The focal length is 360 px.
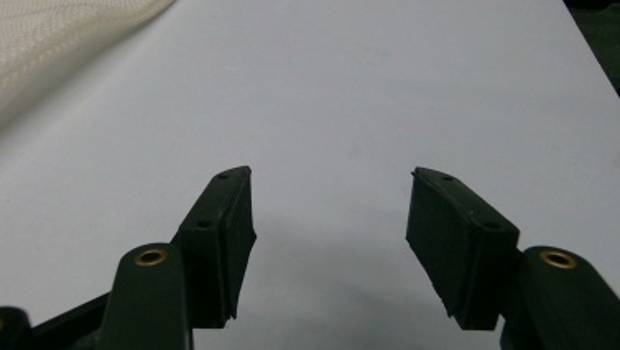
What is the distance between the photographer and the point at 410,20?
0.848ft

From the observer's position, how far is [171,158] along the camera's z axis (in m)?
0.176

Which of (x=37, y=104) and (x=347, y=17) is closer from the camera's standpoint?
(x=37, y=104)

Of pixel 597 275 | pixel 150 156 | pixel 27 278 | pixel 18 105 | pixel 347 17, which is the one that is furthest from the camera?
pixel 347 17

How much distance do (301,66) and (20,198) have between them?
165mm

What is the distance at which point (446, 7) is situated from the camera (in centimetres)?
26.9

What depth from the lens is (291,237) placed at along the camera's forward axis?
0.143 metres

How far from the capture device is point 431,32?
0.808ft

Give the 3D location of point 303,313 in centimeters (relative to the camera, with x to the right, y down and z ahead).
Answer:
(-0.2, 4.8, 12.3)

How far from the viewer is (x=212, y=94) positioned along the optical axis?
0.210 meters

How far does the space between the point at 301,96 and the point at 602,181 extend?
0.482 ft

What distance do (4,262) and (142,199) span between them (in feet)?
0.191

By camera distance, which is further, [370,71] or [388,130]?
[370,71]

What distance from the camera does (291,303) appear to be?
125 millimetres

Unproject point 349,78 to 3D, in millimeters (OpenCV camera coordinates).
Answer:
(23, -58, 215)

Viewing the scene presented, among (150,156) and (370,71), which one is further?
(370,71)

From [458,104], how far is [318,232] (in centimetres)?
10.9

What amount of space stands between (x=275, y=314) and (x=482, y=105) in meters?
0.151

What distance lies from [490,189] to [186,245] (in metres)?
0.132

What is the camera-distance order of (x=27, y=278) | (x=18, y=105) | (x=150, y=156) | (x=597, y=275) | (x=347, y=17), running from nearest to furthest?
(x=597, y=275)
(x=27, y=278)
(x=150, y=156)
(x=18, y=105)
(x=347, y=17)

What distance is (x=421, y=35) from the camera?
0.244 meters

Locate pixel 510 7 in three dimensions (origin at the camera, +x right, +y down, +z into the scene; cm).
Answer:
(14.5, -12.1, 26.3)

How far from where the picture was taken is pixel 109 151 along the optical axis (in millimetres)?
181
